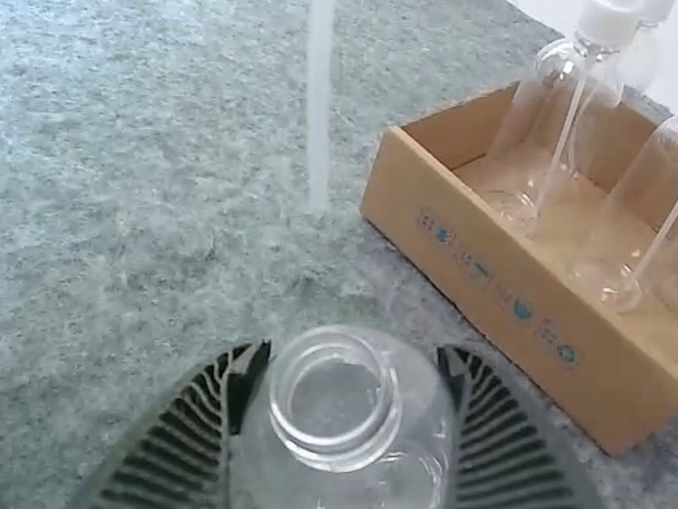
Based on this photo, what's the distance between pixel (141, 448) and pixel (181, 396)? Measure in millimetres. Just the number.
14
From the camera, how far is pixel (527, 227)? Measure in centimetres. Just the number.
31.6
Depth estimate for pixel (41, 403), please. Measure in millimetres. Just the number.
207
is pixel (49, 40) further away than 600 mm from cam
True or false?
false
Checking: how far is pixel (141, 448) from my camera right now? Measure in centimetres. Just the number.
9.2
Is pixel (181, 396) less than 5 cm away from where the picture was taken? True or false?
false
